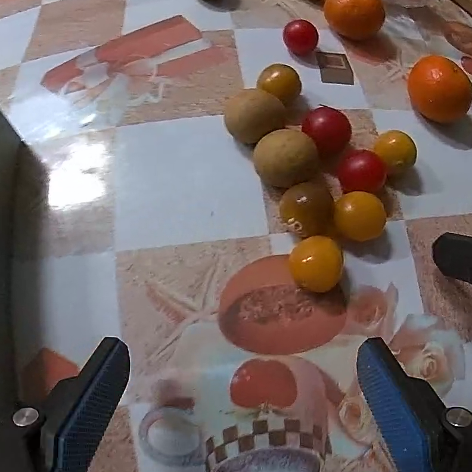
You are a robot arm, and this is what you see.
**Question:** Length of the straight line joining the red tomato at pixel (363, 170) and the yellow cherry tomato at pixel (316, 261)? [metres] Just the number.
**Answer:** 0.046

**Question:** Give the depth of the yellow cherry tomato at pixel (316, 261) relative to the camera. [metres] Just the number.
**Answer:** 0.134

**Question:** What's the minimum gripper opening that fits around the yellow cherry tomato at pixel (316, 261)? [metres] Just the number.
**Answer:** 0.020

